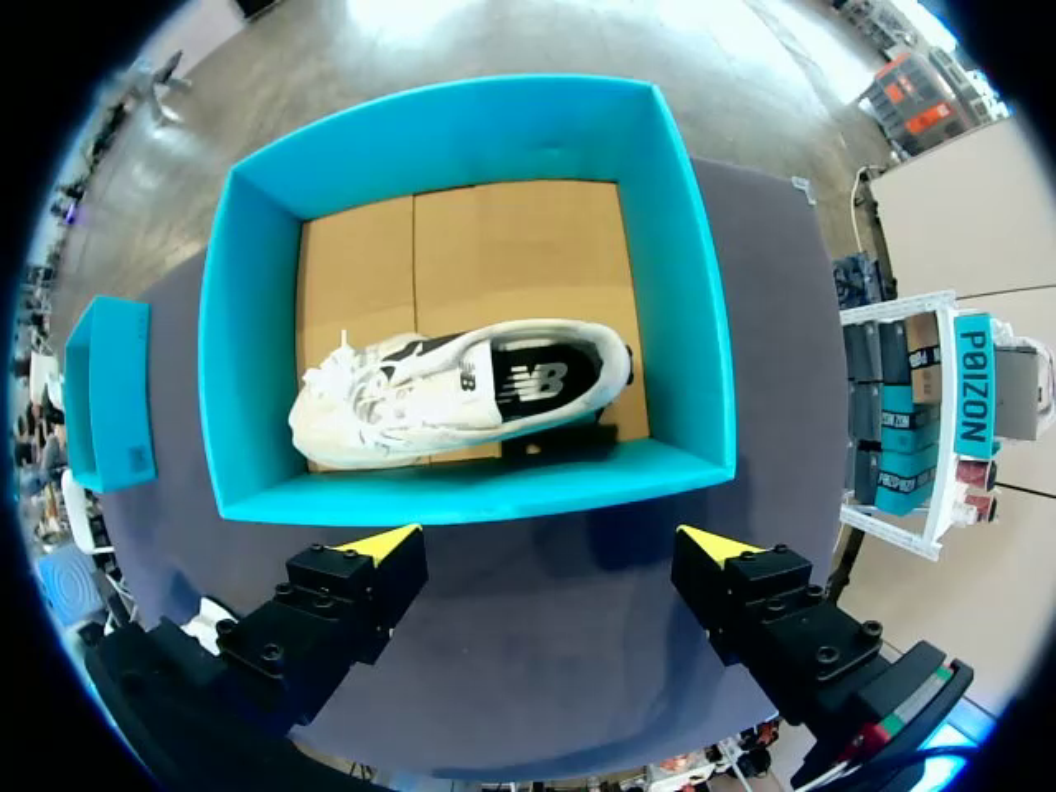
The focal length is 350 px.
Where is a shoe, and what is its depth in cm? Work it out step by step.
Location: (401, 400)
Edge pixels: (454, 335), (465, 445)
Span in the image = sqrt((465 - 454)^2 + (445 - 335)^2) = 111 px
Physical span: about 7.0 cm
Distance from the camera = focal length * physical span / span in the image = 350 * 7.0 / 111 = 22.1 cm
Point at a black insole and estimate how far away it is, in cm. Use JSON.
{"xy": [540, 378], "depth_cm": 26.7}
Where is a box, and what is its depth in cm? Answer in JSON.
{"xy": [471, 132], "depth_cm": 21.9}
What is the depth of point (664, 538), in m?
0.34
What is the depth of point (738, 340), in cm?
33.4
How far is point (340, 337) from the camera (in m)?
0.30
